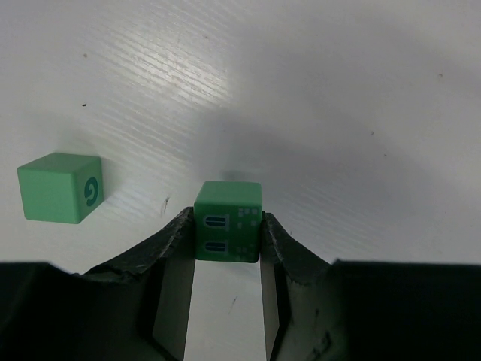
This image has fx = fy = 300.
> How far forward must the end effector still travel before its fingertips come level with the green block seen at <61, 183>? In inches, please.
0.5 inches
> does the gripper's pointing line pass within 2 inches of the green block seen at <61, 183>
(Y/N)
N
